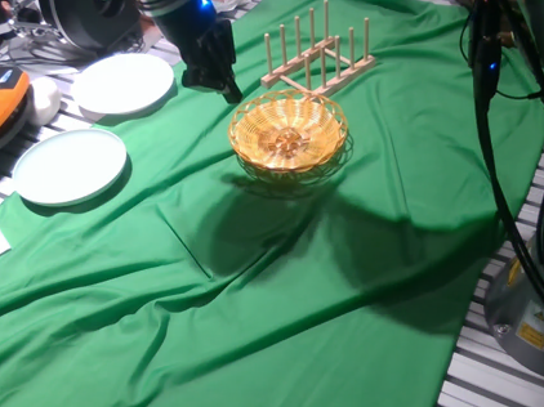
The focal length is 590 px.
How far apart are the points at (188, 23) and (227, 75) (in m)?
0.117
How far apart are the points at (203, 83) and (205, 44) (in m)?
0.050
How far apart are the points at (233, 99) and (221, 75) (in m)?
0.047
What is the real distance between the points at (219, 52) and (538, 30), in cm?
42.6
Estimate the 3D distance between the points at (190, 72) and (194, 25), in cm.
6.0
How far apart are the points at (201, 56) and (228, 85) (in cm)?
6.9
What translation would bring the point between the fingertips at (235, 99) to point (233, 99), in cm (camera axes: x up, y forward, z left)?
-0.3, -1.7, 0.0
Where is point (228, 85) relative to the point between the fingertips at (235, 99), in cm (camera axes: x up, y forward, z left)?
1.3, -3.4, 0.5
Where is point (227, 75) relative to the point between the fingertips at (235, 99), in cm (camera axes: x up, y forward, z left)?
2.8, -2.8, 0.7
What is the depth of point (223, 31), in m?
0.807
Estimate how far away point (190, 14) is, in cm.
70.9
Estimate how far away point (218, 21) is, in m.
0.803
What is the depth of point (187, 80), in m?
0.751
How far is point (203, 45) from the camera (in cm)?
75.8
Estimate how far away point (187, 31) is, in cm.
72.2
